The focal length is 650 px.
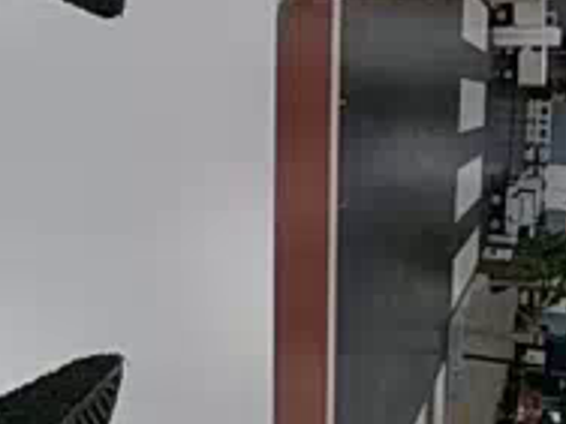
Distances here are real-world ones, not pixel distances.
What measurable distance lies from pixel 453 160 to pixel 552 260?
3311 mm

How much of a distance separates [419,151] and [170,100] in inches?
180.62

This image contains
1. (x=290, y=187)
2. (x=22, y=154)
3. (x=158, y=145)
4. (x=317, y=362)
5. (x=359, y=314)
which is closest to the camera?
(x=22, y=154)

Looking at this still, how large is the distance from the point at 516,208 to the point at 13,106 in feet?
31.325

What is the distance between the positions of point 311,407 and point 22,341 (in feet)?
9.939

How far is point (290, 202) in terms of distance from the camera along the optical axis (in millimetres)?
2805

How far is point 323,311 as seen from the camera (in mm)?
3292

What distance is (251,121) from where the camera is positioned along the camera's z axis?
0.544 metres

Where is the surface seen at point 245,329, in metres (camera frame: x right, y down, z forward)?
(-0.029, 0.099, 0.566)

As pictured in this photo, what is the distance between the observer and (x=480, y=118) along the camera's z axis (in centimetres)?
778.5

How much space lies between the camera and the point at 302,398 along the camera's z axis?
3.117m

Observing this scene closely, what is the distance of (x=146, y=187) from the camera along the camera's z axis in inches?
16.85

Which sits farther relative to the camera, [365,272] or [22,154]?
[365,272]

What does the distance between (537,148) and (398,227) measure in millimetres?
6985

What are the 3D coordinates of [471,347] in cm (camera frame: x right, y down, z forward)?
(217.3, 156.5, 734.5)

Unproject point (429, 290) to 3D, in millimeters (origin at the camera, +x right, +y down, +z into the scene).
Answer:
(1265, 675, 5533)

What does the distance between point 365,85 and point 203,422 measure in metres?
3.230

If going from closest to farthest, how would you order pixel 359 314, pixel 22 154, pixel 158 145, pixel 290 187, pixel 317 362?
1. pixel 22 154
2. pixel 158 145
3. pixel 290 187
4. pixel 317 362
5. pixel 359 314

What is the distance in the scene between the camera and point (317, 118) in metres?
3.006

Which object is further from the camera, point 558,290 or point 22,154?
point 558,290

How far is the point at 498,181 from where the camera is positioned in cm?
977.8

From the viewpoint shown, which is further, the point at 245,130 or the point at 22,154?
the point at 245,130

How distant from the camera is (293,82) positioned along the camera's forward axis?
2.724 metres
